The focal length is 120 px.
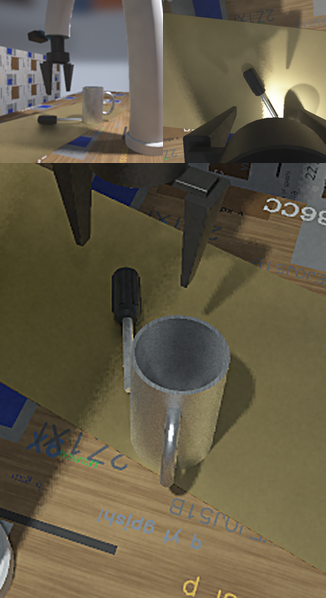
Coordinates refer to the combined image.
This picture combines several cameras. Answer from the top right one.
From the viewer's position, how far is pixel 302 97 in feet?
0.815

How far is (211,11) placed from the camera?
0.243 meters

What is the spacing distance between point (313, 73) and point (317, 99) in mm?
58

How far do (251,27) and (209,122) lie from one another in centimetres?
19.7

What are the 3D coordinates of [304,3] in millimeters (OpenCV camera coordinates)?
(116, -151, 216)

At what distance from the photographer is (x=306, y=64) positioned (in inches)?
9.23

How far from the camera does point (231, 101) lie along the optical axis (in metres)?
0.272

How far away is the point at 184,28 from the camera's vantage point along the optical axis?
0.837ft

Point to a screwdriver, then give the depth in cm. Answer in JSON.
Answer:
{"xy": [257, 87], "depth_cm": 23.2}

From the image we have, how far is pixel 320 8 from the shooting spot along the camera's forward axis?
8.41 inches

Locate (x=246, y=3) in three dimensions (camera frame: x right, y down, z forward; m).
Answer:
(0.006, -0.152, 0.231)

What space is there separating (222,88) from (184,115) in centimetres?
11.0

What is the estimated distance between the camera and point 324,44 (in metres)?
0.222

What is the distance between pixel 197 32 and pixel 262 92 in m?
0.177

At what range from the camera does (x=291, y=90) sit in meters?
0.249

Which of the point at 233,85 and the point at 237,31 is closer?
the point at 237,31
